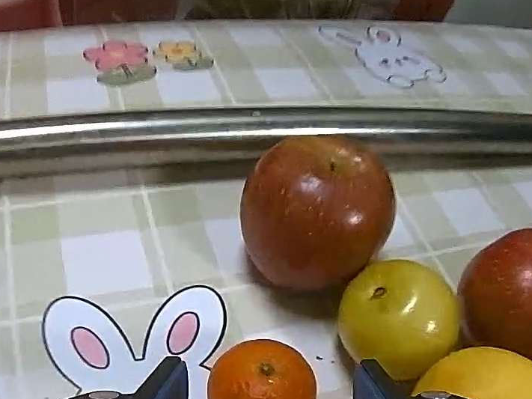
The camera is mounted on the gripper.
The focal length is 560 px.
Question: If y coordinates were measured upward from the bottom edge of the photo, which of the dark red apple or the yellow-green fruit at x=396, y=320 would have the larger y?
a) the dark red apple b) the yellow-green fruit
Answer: a) the dark red apple

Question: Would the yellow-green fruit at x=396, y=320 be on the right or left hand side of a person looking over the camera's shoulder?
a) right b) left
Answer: a) right

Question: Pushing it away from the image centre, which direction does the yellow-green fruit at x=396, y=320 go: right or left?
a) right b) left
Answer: a) right

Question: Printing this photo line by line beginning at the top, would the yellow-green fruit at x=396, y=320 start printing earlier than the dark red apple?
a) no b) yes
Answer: a) no

